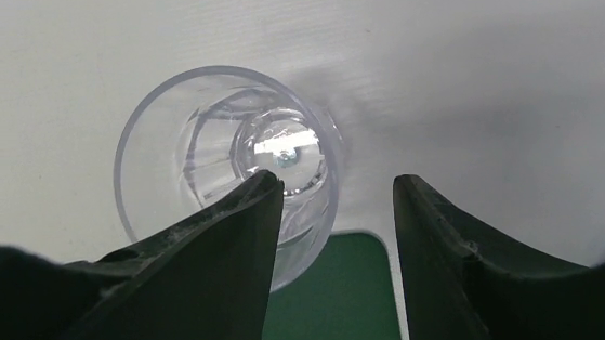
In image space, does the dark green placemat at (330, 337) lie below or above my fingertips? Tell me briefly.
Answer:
In the camera image, the dark green placemat at (330, 337) is below the fingertips.
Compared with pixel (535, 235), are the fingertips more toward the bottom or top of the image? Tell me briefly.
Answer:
The fingertips are closer to the top edge than pixel (535, 235).
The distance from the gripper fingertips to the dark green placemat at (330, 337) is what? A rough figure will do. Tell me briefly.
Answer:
Estimated at 14 centimetres.
